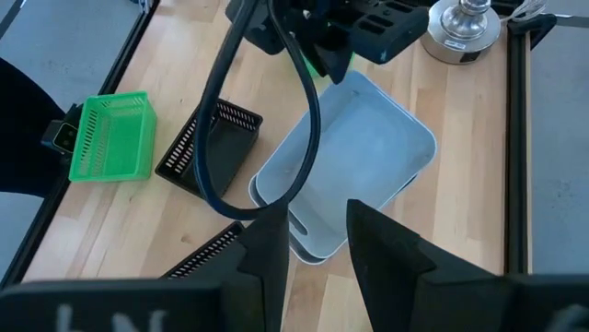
How far am I from the black basket at (236, 124), measured at the fingertips? -> 44.3 centimetres
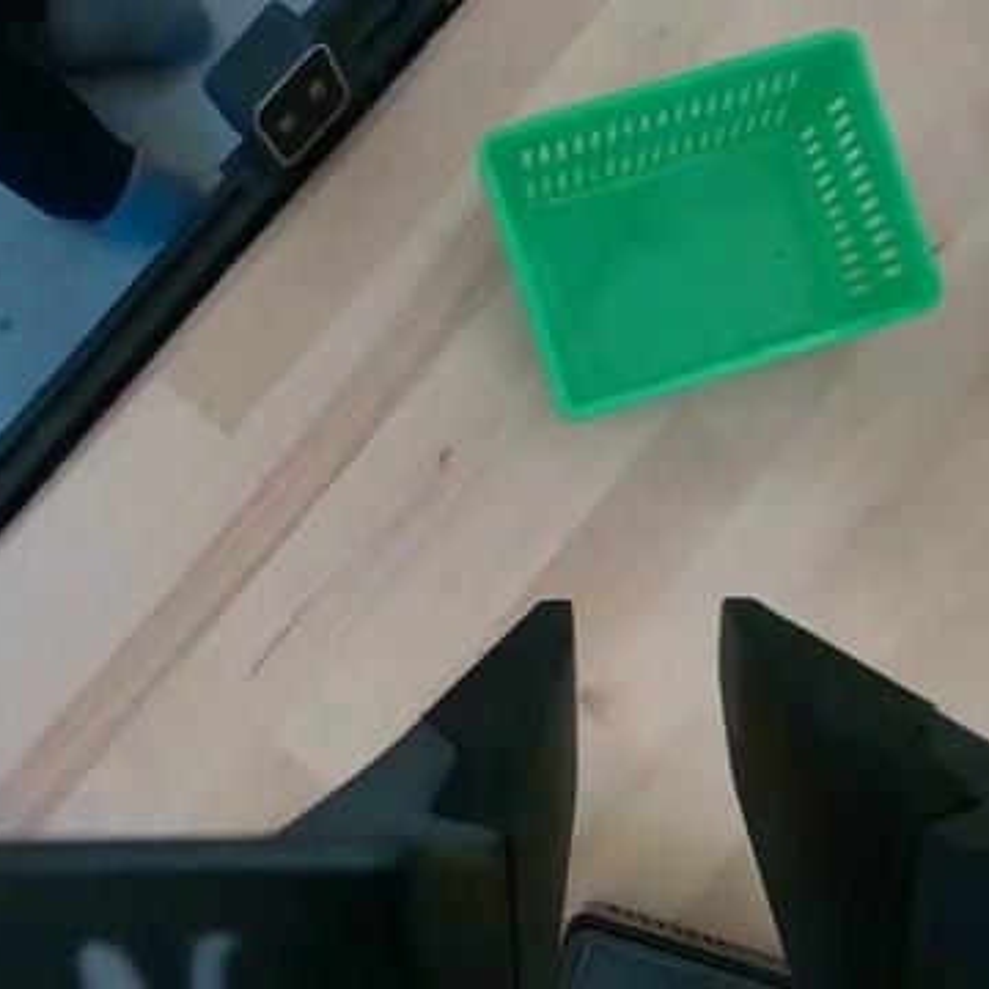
How far am I from the green basket at (715, 234), measured at the fingertips? -> 32.0 centimetres
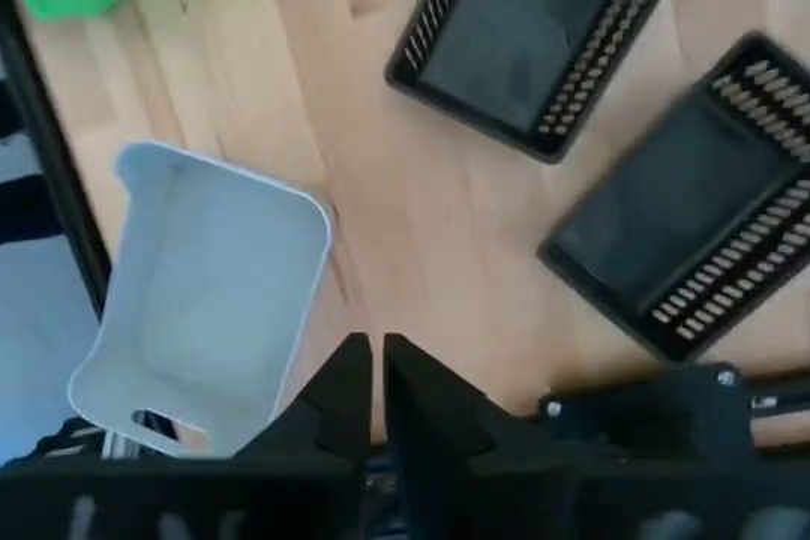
How far am I from the black basket at (683, 240), measured at the fingertips? -> 27.7 centimetres
